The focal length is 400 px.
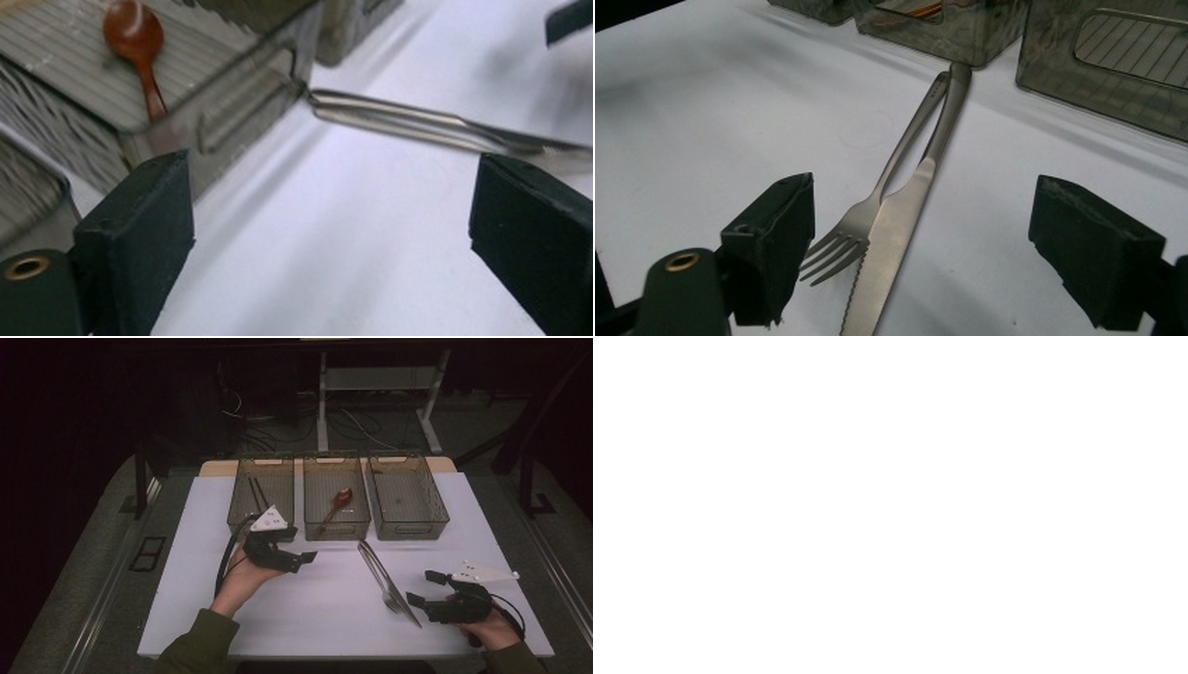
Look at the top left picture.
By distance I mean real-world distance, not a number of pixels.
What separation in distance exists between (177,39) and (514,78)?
0.28 m

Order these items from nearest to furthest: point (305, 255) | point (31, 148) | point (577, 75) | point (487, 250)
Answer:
1. point (487, 250)
2. point (305, 255)
3. point (31, 148)
4. point (577, 75)

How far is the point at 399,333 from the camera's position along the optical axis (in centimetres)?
19.2

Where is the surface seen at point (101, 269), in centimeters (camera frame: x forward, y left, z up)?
(6.6, 3.2, -1.7)

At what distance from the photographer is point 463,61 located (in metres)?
0.34

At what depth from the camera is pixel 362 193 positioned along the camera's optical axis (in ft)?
0.78

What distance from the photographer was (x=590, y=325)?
6.9cm

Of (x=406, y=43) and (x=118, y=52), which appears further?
(x=406, y=43)

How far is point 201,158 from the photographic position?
0.662ft

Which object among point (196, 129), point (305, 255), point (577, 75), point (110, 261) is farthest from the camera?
point (577, 75)

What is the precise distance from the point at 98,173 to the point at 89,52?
144 millimetres

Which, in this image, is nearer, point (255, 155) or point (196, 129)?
point (196, 129)

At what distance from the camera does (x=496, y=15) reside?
0.39 metres

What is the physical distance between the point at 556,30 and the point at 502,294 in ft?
0.63

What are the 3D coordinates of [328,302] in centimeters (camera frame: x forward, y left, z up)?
(19.8, -1.5, -6.5)

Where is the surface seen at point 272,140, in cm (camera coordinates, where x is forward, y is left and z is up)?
(25.8, 1.6, 1.8)

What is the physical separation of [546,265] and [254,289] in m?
0.15

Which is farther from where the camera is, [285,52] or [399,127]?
[399,127]

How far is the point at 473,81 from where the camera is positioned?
31.8 centimetres

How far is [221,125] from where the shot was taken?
203mm

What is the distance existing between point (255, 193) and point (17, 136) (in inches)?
5.92

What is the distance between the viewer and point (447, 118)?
28.1cm

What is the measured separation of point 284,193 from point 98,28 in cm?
21.6
